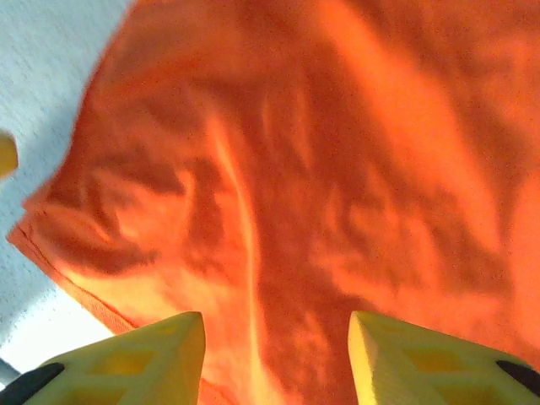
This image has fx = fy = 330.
Prompt: If I'm looking through this camera, how far away is pixel (115, 180)? Give it in metres.
Response: roughly 0.296 m

Prompt: Please verify whether the lens is less than 0.1 m from pixel (337, 144). (Y/N)
Response: N

Prompt: what is the distance from camera to pixel (305, 87) minus the distance to pixel (159, 345)
Give it in metres.
Response: roughly 0.184 m

Prompt: How far does pixel (498, 89) lie from the point of view of this shot? Give it in metres.
Response: roughly 0.219 m

